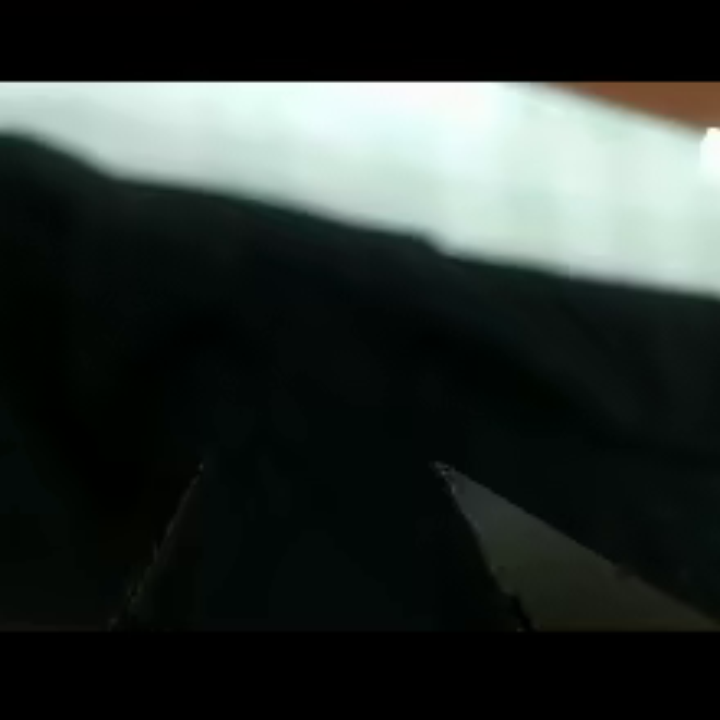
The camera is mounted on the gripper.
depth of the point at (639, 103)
Approx. 44.9 cm
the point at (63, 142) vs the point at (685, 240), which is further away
The point at (685, 240)
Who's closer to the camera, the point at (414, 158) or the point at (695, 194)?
The point at (414, 158)
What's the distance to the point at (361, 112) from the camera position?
Approx. 33.5 cm
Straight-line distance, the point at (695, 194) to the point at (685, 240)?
Approx. 3.3 cm
